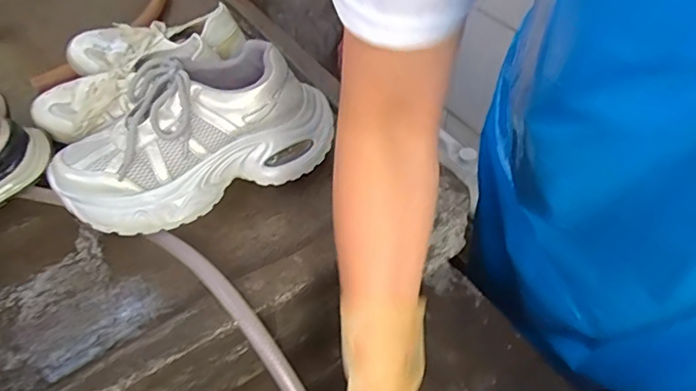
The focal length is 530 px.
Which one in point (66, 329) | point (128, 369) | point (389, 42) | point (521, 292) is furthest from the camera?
point (521, 292)

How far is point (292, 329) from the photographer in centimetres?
48.4

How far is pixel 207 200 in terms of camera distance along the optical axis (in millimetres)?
510

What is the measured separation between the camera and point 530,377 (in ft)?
1.74

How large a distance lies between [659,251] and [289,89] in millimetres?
346

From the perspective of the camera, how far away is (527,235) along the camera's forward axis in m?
0.56

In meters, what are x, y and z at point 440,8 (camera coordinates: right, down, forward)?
(0.044, -0.089, 0.250)

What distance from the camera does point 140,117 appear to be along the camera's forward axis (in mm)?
492

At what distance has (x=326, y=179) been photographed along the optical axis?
553 millimetres

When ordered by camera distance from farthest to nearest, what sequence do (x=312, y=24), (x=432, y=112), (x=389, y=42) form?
1. (x=312, y=24)
2. (x=432, y=112)
3. (x=389, y=42)

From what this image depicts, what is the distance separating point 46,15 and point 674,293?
1058 millimetres

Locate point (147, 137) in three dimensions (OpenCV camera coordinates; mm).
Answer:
(-186, -53, 487)

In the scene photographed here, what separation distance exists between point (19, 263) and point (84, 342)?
0.18m

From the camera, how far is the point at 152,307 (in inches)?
18.64

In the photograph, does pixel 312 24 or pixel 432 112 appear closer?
pixel 432 112

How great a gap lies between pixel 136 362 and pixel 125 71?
0.36m

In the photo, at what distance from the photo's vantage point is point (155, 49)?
2.160 ft

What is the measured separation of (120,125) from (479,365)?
0.42 metres

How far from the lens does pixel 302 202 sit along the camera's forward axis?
1.775ft

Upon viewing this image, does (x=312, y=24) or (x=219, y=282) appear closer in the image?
(x=219, y=282)

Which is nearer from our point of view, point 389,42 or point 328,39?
point 389,42

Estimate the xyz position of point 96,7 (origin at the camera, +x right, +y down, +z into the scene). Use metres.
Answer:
(-0.492, -0.368, 1.026)

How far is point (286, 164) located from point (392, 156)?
21.9 cm
